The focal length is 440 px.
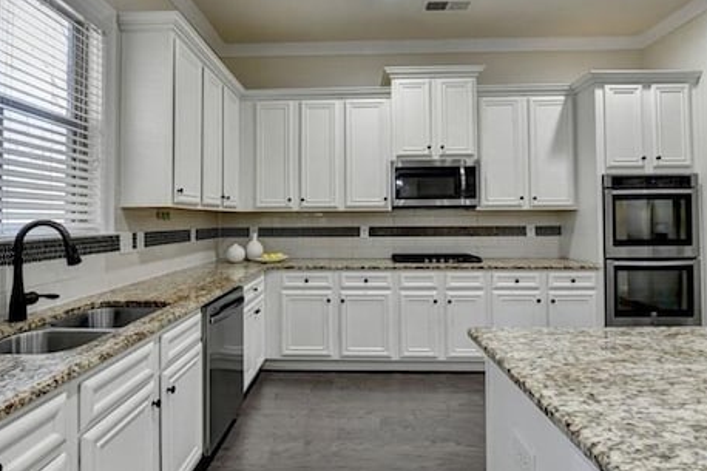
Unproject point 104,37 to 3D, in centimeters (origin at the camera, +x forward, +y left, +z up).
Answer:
(243, 139, 111)

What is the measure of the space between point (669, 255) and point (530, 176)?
1.23 m

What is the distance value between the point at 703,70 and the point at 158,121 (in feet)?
13.4

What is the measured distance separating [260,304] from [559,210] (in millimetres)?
2869

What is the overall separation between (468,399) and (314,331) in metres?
1.33

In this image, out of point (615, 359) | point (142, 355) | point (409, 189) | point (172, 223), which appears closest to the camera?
point (615, 359)

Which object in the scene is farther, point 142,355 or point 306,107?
point 306,107

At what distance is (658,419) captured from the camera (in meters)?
0.87

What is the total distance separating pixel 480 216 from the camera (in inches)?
168

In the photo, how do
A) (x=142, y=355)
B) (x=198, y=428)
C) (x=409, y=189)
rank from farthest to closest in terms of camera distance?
1. (x=409, y=189)
2. (x=198, y=428)
3. (x=142, y=355)

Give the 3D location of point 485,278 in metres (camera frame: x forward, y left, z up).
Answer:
(3.66, -1.10, -0.35)

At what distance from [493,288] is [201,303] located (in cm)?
240

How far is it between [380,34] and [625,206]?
2.64 m

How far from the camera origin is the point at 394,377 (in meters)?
3.71

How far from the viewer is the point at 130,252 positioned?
2.70m

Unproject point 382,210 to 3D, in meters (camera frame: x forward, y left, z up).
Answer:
(4.08, -0.27, 0.24)

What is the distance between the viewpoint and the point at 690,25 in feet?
11.6

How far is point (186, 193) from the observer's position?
2.76 metres

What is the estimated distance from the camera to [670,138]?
3503 mm

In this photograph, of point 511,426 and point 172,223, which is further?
point 172,223

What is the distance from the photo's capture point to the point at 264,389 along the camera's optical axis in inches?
135

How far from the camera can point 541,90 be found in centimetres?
388

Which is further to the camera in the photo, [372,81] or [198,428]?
[372,81]
